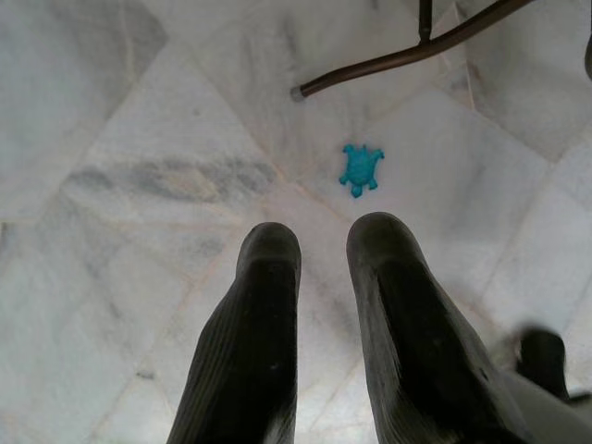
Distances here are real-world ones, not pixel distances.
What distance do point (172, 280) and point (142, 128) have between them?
28.2cm

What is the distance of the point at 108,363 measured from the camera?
2.152 ft

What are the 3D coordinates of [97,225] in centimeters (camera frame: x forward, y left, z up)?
(67.8, 36.1, -0.5)

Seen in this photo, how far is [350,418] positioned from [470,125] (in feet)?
1.771

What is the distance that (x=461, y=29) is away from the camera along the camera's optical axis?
18.86 inches

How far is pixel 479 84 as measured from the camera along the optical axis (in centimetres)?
66.0

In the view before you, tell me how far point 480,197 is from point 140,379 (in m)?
0.663

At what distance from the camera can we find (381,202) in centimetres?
64.8

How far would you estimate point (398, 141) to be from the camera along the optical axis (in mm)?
655

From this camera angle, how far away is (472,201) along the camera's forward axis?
647mm

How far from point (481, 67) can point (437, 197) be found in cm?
24.4

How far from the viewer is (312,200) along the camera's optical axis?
25.72 inches

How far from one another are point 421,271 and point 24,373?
820 mm

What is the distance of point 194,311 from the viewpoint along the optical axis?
0.652 metres

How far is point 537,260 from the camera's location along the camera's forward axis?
640mm

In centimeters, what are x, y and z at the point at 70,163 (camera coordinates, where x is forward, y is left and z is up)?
(69.5, 42.0, 10.9)

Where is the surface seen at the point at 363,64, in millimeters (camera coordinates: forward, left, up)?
(575, -100, 241)

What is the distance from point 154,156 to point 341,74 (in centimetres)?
35.8
